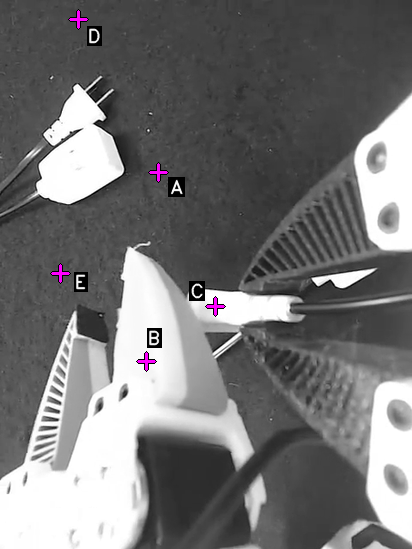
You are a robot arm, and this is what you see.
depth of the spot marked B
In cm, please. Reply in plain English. 10.5 centimetres, roughly.
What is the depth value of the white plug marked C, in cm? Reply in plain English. Maybe 13.1 centimetres.
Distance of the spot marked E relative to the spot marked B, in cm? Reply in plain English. About 17.0 centimetres.
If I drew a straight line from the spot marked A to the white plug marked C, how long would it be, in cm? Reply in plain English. Estimated: 12.5 centimetres.
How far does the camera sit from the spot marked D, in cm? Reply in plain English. 24.8 centimetres or so.
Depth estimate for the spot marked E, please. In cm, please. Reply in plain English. I'd estimate 25.4 centimetres.
